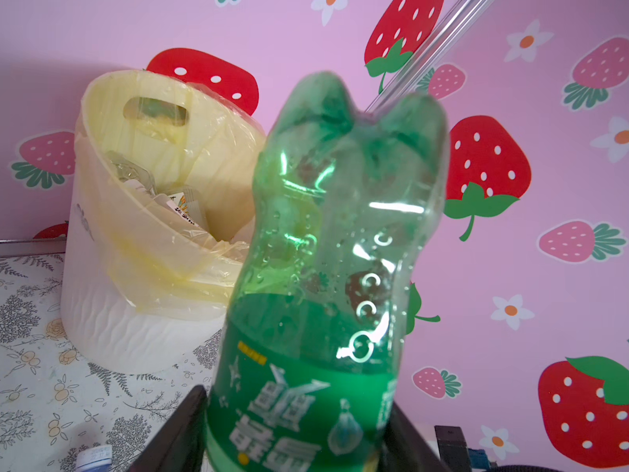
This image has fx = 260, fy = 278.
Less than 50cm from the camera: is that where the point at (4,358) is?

Yes.

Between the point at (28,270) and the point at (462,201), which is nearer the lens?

point at (28,270)

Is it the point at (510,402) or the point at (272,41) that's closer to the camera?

point at (272,41)

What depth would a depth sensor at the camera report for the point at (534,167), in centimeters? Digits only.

51.4

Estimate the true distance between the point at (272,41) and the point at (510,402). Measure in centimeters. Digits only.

73.6

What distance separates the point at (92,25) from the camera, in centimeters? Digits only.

25.6

